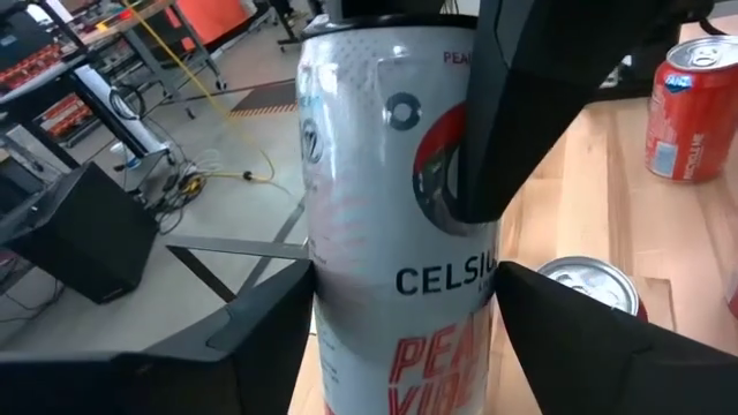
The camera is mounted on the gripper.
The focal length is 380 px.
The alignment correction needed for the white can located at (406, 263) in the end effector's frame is 0.2 centimeters left and 1.5 centimeters up.
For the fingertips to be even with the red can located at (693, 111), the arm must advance 23.0 centimeters.
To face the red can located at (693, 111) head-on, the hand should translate 26.3 centimeters right and 2.8 centimeters up.
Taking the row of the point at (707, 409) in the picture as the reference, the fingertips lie above it.
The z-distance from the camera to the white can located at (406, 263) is 8.6 centimeters.
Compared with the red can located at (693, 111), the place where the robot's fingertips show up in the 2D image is lower.
